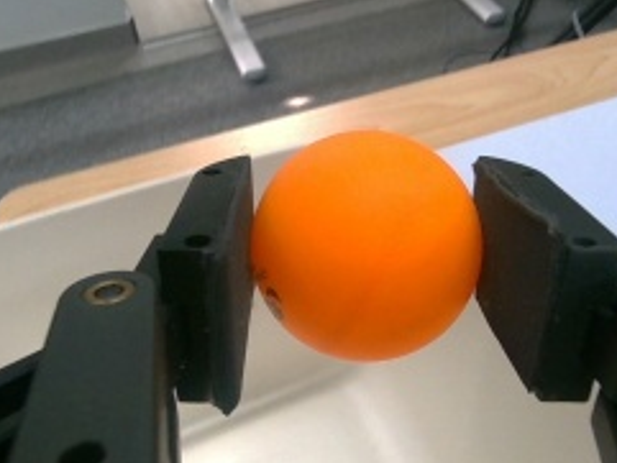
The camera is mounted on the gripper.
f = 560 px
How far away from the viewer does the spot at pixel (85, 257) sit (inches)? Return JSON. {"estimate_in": 7.2}
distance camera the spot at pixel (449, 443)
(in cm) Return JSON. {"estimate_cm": 23.7}
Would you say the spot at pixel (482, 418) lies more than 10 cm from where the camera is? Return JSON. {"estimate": true}
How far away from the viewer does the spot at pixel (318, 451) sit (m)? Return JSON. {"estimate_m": 0.264}
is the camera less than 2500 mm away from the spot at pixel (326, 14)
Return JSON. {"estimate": true}
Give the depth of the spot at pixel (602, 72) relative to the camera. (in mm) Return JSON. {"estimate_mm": 494}
